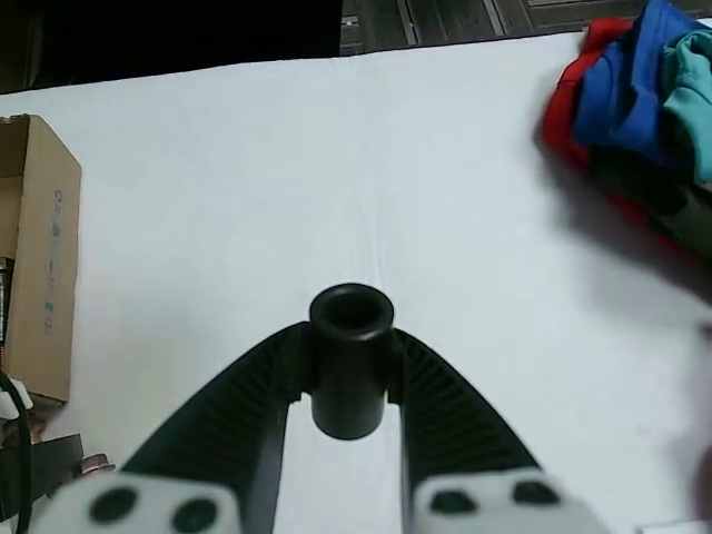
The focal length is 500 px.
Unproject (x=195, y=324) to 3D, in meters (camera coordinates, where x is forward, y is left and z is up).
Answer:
(0.289, 0.099, -0.033)

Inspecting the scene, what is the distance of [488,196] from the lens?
12.83 inches

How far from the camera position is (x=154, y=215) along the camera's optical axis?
31.6cm

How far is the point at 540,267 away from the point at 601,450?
0.347ft

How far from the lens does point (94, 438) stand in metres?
0.26

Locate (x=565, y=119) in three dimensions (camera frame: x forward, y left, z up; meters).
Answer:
(0.330, -0.130, 0.097)

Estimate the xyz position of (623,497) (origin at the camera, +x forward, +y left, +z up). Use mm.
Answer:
(255, -130, -117)

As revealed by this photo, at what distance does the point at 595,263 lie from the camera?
30.8 centimetres

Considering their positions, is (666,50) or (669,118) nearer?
(669,118)

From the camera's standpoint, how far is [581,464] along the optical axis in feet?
0.86

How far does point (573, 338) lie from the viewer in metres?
0.29

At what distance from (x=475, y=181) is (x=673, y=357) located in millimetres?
155

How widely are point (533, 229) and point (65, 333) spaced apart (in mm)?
280

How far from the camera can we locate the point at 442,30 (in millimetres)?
1374

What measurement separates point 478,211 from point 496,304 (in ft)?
0.21

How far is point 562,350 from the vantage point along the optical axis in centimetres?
28.5

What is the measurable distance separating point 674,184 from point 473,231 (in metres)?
0.11

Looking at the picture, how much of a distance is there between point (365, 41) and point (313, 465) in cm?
130.4

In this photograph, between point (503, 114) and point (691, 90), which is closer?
point (691, 90)

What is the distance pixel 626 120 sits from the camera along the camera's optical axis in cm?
27.8
